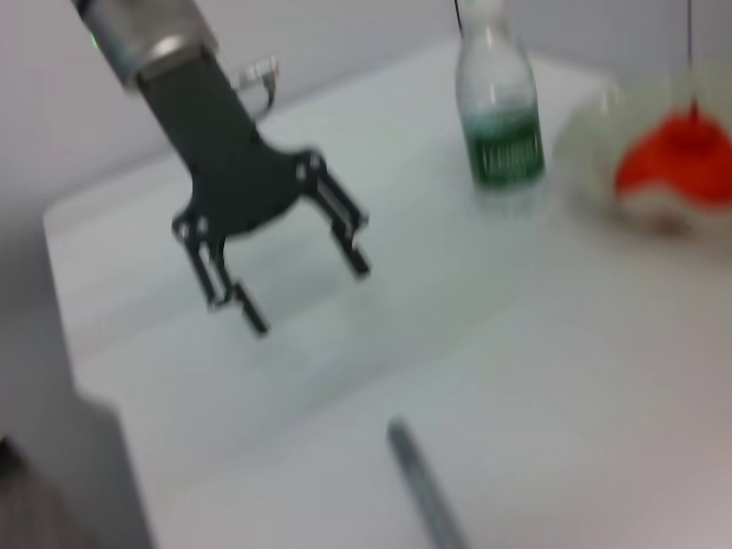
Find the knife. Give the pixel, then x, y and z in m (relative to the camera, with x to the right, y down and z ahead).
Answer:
(429, 502), at (0.033, 0.120, 0.378)

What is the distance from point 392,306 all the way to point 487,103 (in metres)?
0.165

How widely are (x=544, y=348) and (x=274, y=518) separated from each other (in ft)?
0.635

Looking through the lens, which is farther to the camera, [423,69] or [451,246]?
[423,69]

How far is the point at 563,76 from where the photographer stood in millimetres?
793

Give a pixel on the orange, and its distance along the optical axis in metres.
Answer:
(677,170), 0.493 metres

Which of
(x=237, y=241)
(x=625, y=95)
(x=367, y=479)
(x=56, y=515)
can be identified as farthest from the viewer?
(x=56, y=515)

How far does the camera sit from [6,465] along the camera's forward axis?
1548mm

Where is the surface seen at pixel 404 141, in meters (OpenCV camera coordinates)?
(0.041, -0.142, 0.761)

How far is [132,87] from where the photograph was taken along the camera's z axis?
1.348 ft

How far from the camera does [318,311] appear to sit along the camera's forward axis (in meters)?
0.549

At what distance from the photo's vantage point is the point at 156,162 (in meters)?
0.899

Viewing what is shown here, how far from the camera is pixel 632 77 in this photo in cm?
73.1

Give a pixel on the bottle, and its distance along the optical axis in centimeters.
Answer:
(496,105), 52.8 centimeters

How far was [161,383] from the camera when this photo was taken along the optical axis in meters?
0.528

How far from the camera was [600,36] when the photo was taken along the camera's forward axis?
74.5 cm

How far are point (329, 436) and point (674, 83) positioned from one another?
412 millimetres

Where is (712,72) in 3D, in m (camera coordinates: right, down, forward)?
(0.284, -0.166, 0.590)

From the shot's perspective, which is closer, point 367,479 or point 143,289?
point 367,479

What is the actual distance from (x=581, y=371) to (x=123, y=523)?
3.201ft
